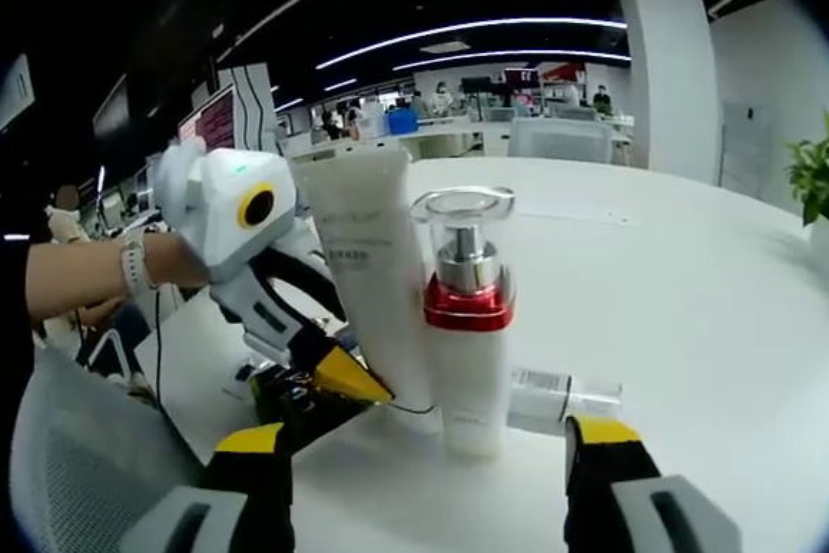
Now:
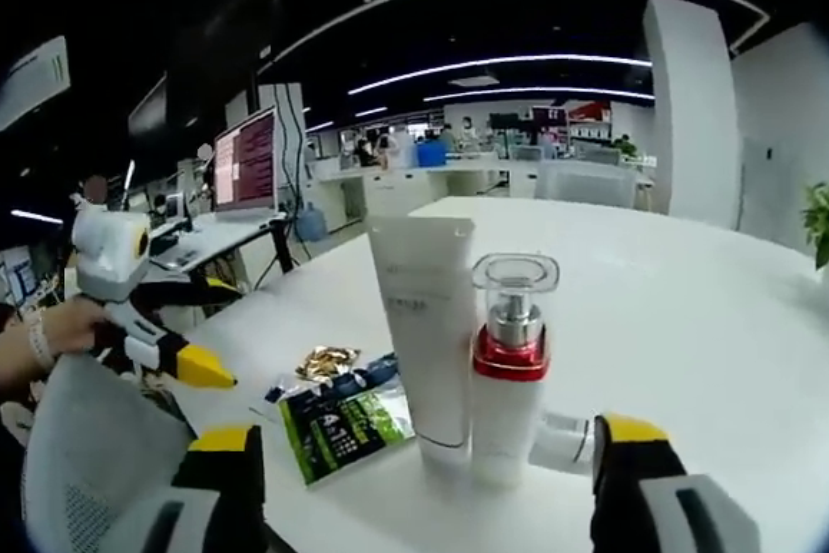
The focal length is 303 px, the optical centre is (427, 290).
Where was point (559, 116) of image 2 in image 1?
[532, 78]
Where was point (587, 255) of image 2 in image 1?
[563, 209]
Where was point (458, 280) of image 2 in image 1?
[398, 219]
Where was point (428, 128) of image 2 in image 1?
[399, 96]
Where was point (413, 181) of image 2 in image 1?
[385, 149]
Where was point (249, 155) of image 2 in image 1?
[211, 136]
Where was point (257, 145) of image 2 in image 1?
[217, 125]
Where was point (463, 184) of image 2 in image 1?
[436, 148]
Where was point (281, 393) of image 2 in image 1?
[251, 370]
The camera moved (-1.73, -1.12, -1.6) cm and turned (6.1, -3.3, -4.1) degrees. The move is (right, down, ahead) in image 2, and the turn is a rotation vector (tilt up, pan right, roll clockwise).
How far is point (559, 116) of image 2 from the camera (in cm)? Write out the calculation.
In image 1: (532, 78)
Lens distortion: too large to triangulate
Estimated depth ≈ 353.6 cm
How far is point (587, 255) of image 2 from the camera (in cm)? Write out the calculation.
In image 1: (563, 209)
Lens distortion: too large to triangulate
Estimated depth ≈ 54.1 cm
